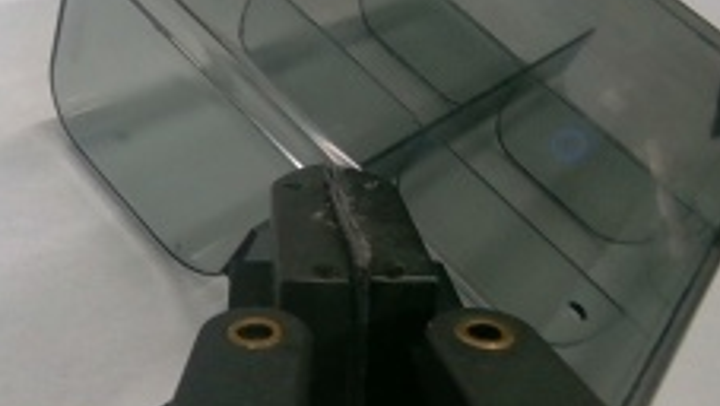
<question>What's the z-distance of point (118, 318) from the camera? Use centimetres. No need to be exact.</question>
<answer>12</answer>
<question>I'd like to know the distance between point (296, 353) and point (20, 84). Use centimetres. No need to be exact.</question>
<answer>11</answer>
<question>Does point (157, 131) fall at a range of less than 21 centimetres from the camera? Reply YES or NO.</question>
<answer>YES</answer>
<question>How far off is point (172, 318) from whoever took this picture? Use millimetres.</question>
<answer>130</answer>
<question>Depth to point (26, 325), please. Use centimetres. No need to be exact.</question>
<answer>11</answer>
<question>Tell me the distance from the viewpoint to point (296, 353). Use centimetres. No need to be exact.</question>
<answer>7</answer>
